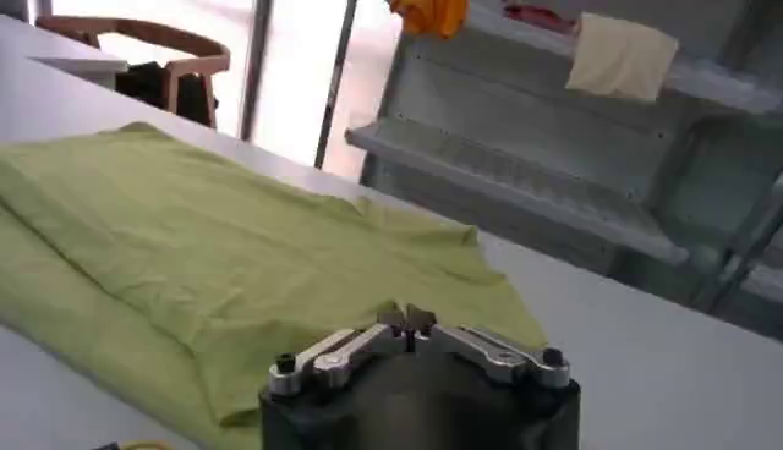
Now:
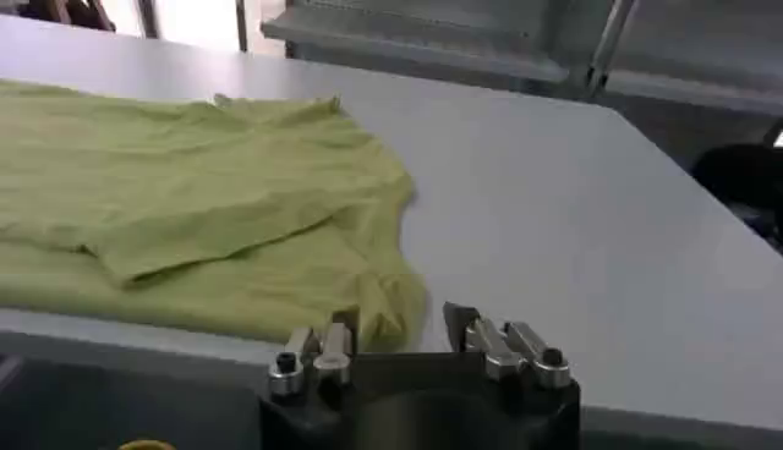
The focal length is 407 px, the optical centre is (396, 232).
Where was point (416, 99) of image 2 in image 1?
[514, 283]
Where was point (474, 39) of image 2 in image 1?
[570, 189]
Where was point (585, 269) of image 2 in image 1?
out of view
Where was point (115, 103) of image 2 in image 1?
[87, 216]
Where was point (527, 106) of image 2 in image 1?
[674, 325]
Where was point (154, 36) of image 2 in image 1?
[248, 118]
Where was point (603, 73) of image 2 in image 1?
[744, 266]
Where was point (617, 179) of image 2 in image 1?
out of view
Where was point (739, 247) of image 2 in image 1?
out of view
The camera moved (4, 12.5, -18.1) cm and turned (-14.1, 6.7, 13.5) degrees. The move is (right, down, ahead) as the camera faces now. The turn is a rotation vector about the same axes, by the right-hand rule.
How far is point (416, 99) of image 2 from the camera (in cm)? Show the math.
Match in image 1: (514, 283)
Lens distortion: small
With the camera's turn undone = (514, 283) rotated by (14.1, -6.7, -13.5) degrees = (461, 160)
Shift in y = 160 - 99 = 61 px
Pixels from centre = 160 - 232 = -72 px
Depth = (focal length · move down - pixels from centre · move ahead) / shift = (407 · 12.5 - (-72) · (-18.1)) / 61 = (5087.5 - 1303.2) / 61 = 3784.3 / 61 = 62.0 cm
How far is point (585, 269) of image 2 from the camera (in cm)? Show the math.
Match in image 1: out of view, so can't triangulate
Depth ≈ 33.2 cm
